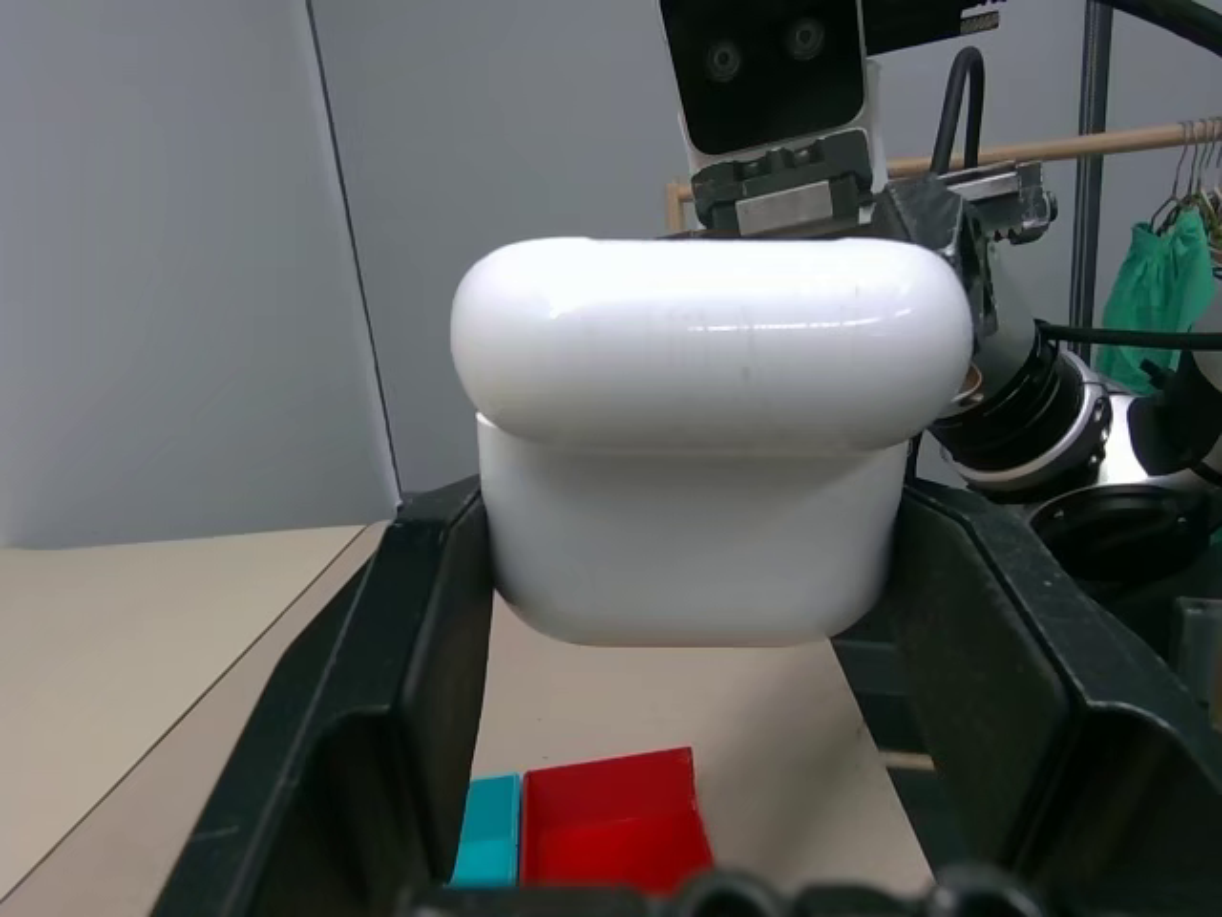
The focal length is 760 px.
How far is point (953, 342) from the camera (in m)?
0.07
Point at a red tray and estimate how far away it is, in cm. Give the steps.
Pixel: (575, 845)
Edge pixels: (522, 842), (700, 817)
Apparent size = √((700 − 522)² + (842 − 817)²) = 180 px
Real size ≈ 7.4 cm
Distance from the camera = focal length × real size ÷ apparent size = 760 × 7.4 ÷ 180 = 31.2 cm
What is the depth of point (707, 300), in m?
0.07
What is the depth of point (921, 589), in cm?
8.4
